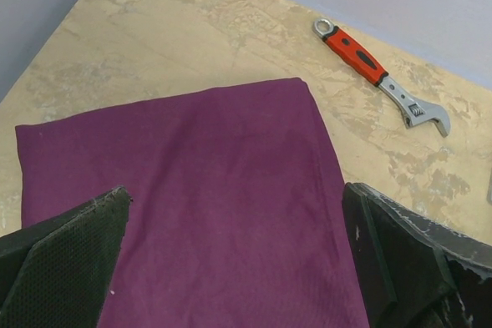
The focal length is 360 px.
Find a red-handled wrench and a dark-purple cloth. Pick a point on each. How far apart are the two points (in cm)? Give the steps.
Red-handled wrench: pixel (420, 111), depth: about 52.0 cm
Dark-purple cloth: pixel (219, 154), depth: about 37.5 cm
Offset across the image: about 28.1 cm
Depth offset = 52.0 - 37.5 = 14.5 cm
Total distance = sqrt(offset across the image^2 + depth offset^2) = sqrt(28.1^2 + 14.5^2) = 31.6 cm
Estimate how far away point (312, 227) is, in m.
0.37
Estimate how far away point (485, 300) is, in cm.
6.0
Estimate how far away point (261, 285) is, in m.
0.35
